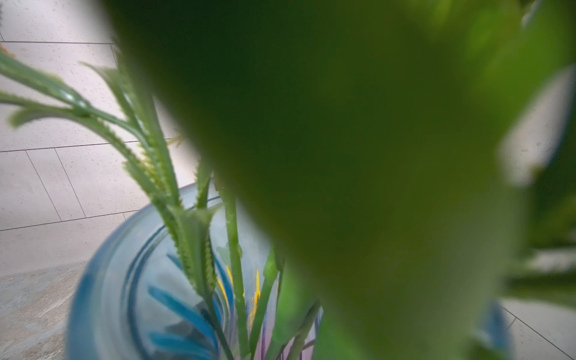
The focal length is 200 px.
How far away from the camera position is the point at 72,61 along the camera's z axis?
0.300 m

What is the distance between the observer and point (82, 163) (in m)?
0.340

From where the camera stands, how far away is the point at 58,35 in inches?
11.25

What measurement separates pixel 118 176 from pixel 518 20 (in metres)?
0.490

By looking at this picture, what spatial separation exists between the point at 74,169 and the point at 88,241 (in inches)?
4.99

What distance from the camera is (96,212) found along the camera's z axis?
366 mm

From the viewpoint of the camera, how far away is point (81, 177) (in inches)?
13.59

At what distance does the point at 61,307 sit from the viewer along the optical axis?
12.07 inches

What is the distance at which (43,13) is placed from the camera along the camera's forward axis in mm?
274

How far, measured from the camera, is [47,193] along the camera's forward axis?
336 mm

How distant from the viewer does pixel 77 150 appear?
33.3cm

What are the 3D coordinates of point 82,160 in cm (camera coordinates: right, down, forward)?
(-33.6, -4.0, 33.9)

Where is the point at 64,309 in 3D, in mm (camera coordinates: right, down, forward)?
(-328, 173, 302)

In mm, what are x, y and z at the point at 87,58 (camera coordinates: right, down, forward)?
(-293, -180, 303)
